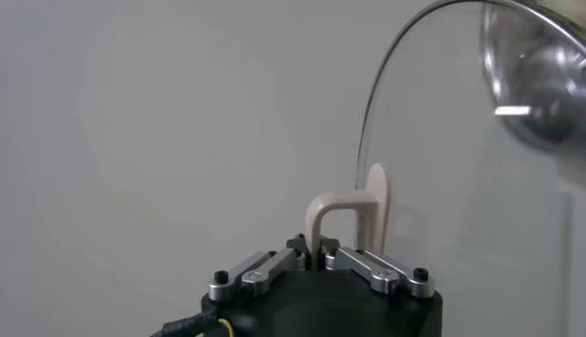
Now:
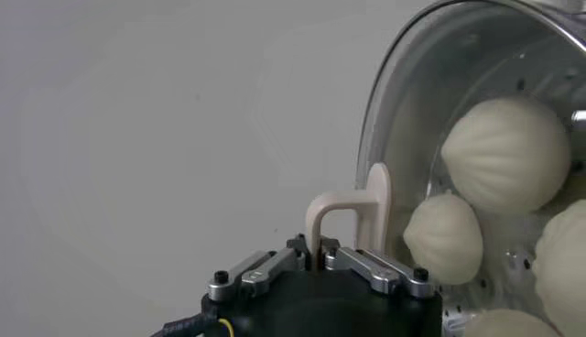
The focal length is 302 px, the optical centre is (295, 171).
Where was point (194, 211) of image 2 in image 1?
[300, 107]
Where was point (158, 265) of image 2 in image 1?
[268, 162]
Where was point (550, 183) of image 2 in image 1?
out of view
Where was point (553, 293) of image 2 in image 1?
out of view
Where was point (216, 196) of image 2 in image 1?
[319, 90]
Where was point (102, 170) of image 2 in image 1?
[220, 79]
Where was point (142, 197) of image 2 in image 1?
[254, 99]
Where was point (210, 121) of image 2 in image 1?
[312, 19]
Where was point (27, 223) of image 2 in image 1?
[163, 133]
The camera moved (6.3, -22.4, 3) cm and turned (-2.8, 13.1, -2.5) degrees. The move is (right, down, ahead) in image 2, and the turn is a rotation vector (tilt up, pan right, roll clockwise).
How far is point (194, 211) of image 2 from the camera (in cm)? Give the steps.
Same point in image 1: (300, 107)
Lens distortion: small
With the camera's turn undone = (300, 107) rotated by (2.8, -13.1, 2.5) degrees = (233, 89)
Disparity in y = 89 - 211 = -122 px
Pixels from centre = 89 - 171 = -82 px
Depth = (focal length × move down - pixels from centre × move ahead) / disparity = (302 × (-22.4) - (-82) × 3) / (-122) = (-6764.8 - (-246)) / (-122) = -6518.8 / (-122) = 53.4 cm
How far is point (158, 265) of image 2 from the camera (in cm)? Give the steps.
Same point in image 1: (268, 162)
Lens distortion: small
With the camera's turn undone = (268, 162) rotated by (2.8, -13.1, 2.5) degrees = (196, 144)
Disparity in y = 144 - 265 = -121 px
Pixels from centre = 144 - 171 = -27 px
Depth = (focal length × move down - pixels from centre × move ahead) / disparity = (302 × (-22.4) - (-27) × 3) / (-121) = (-6764.8 - (-81)) / (-121) = -6683.8 / (-121) = 55.2 cm
